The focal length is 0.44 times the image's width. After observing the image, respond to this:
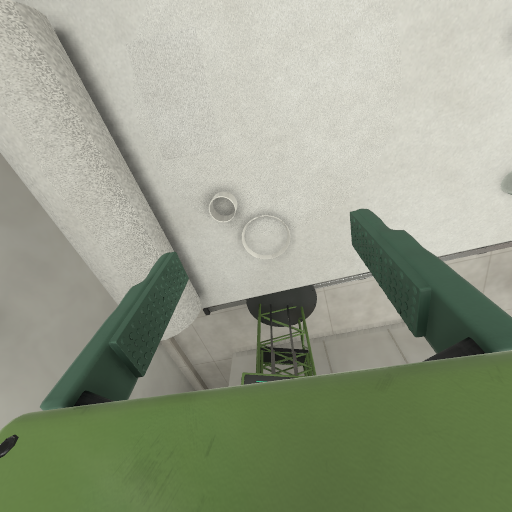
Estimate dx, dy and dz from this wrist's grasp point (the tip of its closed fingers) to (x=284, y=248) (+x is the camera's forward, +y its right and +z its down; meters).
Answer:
(0.767, 0.105, -0.024)

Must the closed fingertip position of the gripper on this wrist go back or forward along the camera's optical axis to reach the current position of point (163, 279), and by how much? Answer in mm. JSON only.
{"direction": "back", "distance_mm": 18}

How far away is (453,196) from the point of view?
2.639 ft

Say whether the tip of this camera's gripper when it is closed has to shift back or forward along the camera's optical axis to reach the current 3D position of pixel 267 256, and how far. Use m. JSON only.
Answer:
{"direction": "forward", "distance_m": 0.791}

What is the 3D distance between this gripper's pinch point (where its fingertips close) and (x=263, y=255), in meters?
0.794

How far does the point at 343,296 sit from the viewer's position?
6.437ft

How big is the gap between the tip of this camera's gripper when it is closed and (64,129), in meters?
0.695

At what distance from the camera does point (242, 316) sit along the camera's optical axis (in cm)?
210.9

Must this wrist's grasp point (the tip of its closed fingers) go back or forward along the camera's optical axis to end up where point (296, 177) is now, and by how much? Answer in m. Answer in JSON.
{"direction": "forward", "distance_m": 0.643}

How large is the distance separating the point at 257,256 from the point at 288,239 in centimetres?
13.7

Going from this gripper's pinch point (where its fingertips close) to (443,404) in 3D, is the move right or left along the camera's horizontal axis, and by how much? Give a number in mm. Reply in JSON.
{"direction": "right", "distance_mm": 24}

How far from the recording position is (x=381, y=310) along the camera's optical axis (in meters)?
2.025

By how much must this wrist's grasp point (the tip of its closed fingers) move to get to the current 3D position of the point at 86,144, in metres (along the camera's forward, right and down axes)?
(0.464, -0.434, -0.278)

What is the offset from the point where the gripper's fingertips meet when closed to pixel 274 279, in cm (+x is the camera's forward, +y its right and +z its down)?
(85.2, 7.3, 10.2)

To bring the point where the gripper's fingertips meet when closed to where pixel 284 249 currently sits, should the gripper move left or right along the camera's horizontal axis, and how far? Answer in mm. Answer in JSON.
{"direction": "right", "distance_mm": 104}

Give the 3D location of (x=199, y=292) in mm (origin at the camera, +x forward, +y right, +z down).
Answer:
(1046, -246, 159)

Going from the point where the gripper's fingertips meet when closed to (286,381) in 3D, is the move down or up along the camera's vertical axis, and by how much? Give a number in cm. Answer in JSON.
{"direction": "down", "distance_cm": 2.9}

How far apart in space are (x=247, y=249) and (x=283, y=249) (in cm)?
13.7

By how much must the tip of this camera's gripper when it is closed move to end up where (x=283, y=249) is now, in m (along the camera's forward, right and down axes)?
(0.770, 0.101, -0.020)
